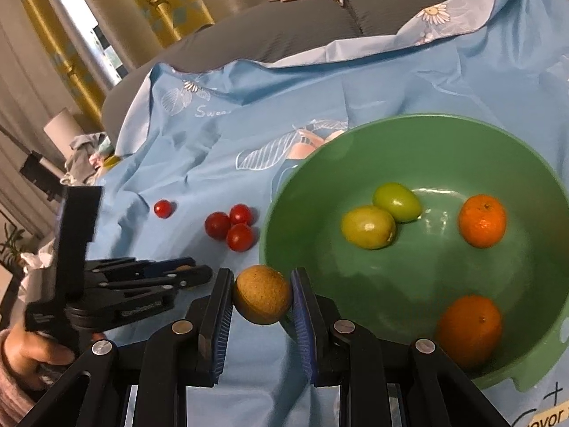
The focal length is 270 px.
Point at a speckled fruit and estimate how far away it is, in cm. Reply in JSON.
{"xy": [261, 295], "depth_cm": 10.4}
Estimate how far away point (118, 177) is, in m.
0.57
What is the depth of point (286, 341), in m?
0.16
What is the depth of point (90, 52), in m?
0.86
